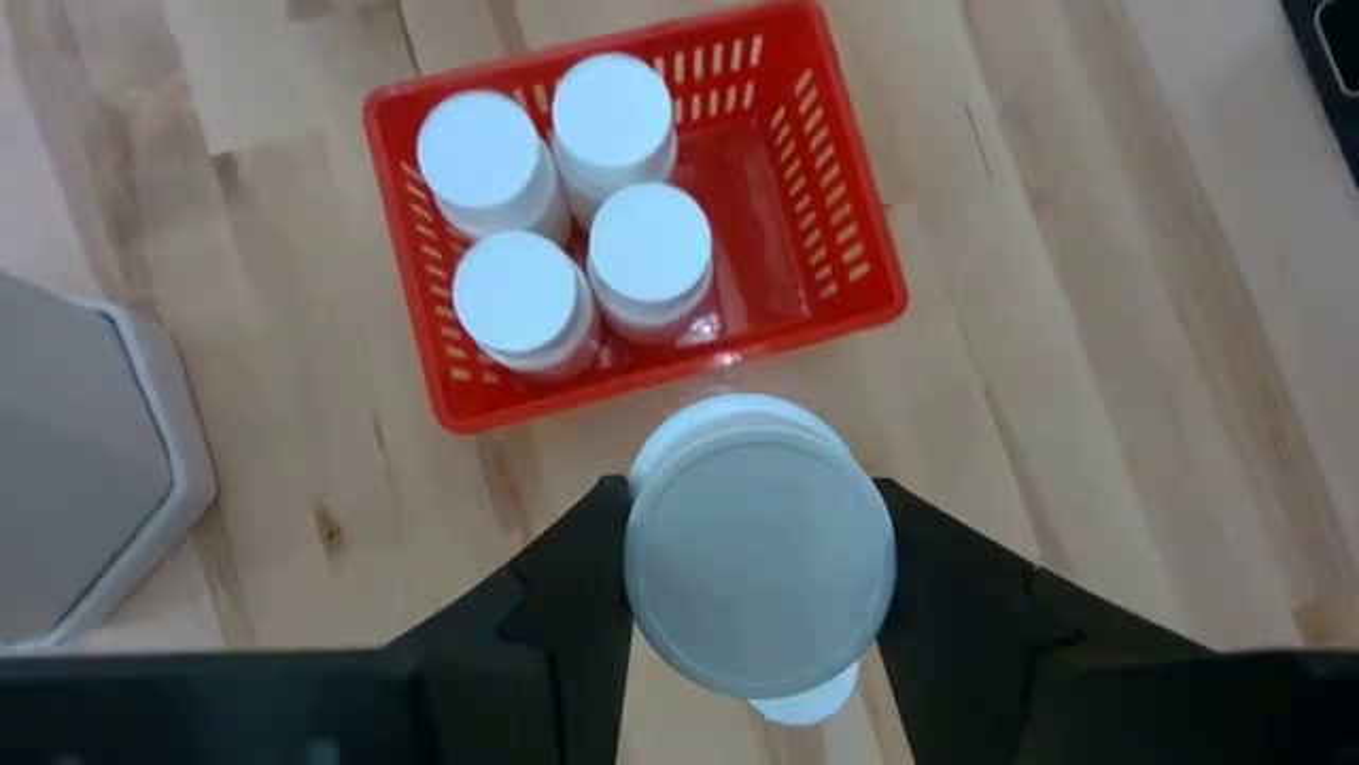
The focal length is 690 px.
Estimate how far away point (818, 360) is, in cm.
28.1
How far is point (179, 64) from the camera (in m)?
0.281
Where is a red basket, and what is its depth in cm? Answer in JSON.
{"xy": [771, 168], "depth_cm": 28.2}
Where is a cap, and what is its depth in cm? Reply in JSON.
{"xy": [761, 545], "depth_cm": 8.7}
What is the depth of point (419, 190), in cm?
22.9
